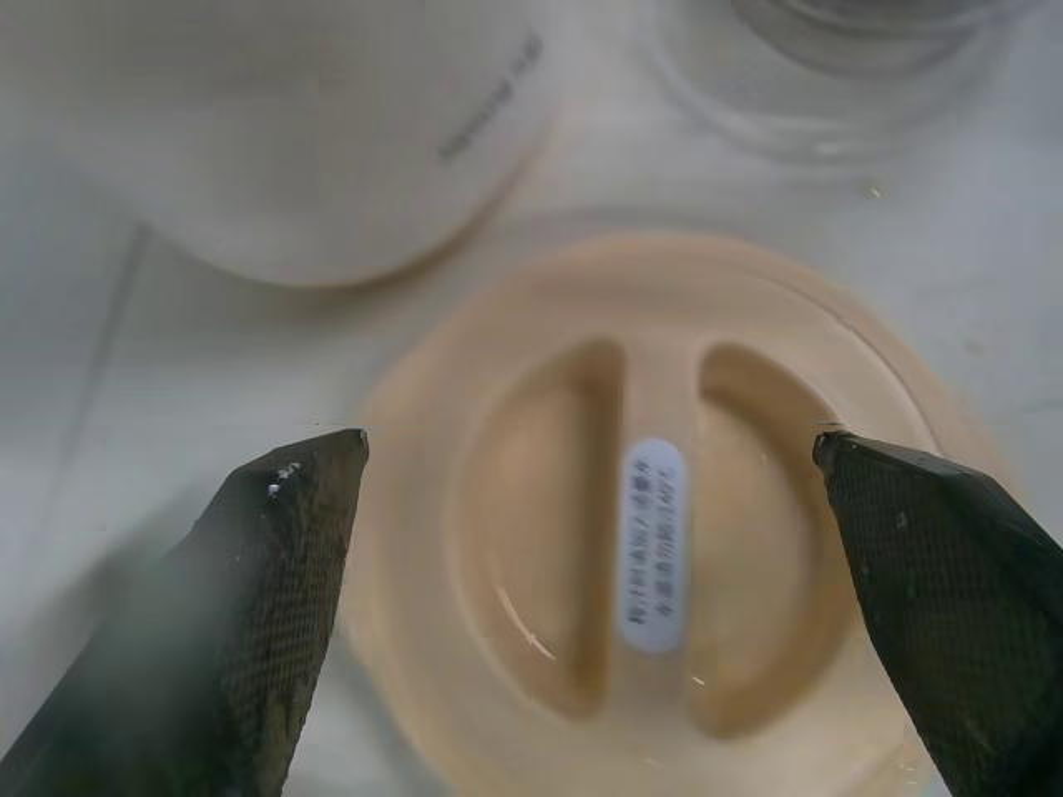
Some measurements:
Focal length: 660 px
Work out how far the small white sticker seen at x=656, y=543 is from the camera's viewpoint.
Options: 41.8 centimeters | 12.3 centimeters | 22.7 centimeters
12.3 centimeters

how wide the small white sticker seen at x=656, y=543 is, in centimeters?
1.2 centimeters.

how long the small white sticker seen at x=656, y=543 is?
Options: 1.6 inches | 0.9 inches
1.6 inches

